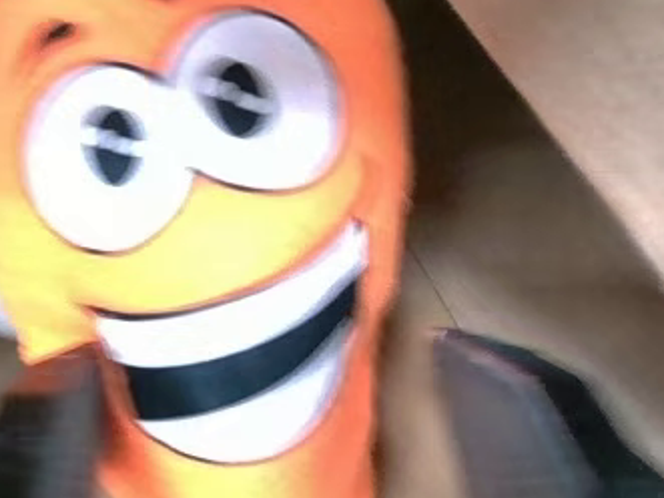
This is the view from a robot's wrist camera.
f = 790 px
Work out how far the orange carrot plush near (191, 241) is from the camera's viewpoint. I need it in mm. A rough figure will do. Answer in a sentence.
The depth is 98mm.

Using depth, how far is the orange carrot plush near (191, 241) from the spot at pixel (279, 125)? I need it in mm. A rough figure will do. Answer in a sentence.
The distance is about 18mm.

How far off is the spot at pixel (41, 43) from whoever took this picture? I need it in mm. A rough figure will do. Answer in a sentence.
The depth is 97mm.

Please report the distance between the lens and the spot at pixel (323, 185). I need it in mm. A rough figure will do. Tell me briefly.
Maybe 102mm.

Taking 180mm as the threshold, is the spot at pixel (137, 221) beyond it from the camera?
nope

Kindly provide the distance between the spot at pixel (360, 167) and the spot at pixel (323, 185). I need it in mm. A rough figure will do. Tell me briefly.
Estimated: 6mm.

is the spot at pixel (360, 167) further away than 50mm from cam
yep

